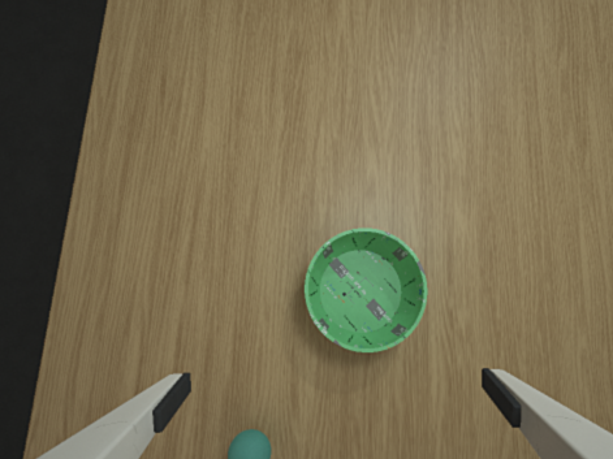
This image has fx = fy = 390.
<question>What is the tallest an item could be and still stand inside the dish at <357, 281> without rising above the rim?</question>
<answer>38 mm</answer>
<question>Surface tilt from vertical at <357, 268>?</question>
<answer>90 degrees</answer>
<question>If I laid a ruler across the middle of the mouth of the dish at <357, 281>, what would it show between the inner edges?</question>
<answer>101 mm</answer>
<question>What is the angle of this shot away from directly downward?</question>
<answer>12 degrees</answer>
